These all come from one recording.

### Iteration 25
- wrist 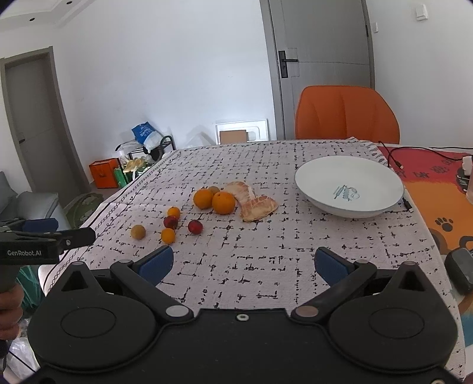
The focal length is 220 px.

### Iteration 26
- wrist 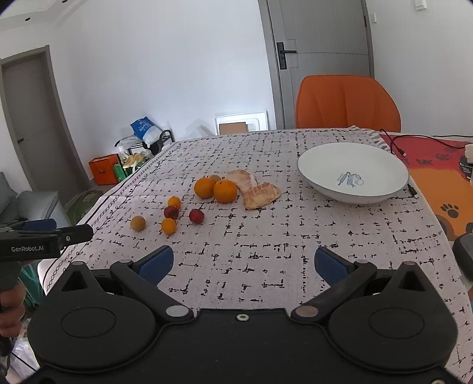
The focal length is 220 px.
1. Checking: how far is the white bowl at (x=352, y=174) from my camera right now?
384 millimeters
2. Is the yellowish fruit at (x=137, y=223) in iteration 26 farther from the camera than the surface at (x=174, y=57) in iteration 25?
no
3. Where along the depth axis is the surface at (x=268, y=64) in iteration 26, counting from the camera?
1543 millimeters
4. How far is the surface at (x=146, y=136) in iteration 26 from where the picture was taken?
1861 millimeters
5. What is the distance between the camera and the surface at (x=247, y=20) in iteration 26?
1362 millimeters
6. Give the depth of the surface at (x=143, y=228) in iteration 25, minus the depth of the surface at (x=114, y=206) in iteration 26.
-73 millimeters
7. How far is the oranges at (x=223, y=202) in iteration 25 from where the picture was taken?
377 millimeters
